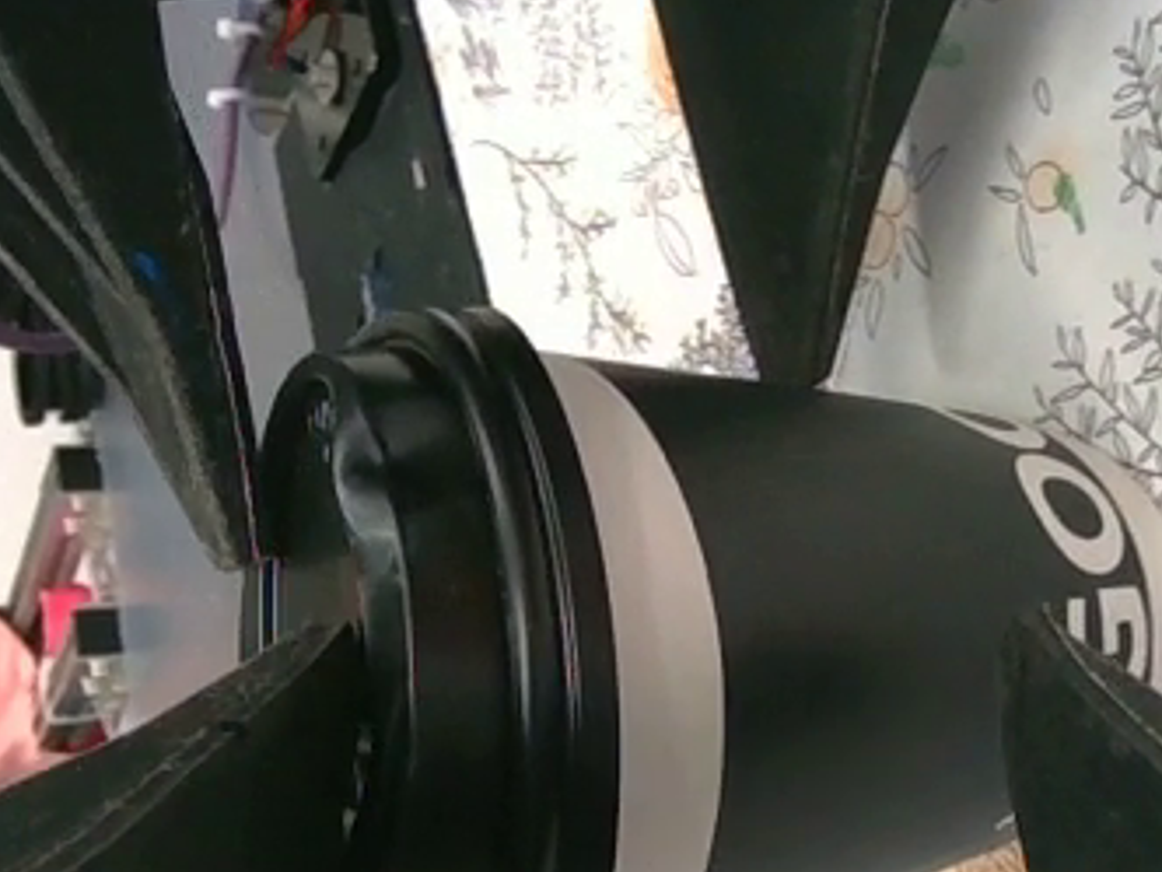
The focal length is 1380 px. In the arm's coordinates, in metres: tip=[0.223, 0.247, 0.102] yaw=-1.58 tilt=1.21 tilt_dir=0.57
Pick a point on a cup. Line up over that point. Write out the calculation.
Cup: at (680, 618)
Going straight down, the gripper lands at: (681, 654)
Gap right in the image ≈ 0.004 m
Gap up in the image ≈ 0.005 m
Image right, in the arm's axes = (cos(yaw), sin(yaw)) = (cos(-1.58), sin(-1.58)) = (-0.009, -1.000)
Image up, in the arm's axes = (-sin(yaw), cos(yaw)) = (1.000, -0.009)
Move = gap right · image right + gap up · image up = 0.004 · (-0.009, -1.000) + 0.005 · (1.000, -0.009) = (0.005, -0.004) m
New position = tip + move = (0.223, 0.247) + (0.005, -0.004) = (0.228, 0.243) m
Distance to move = √(0.005² + (-0.004)²) = 0.006 m
Already lined up (within 0.02 m)? 0.006 < 0.02, so yes
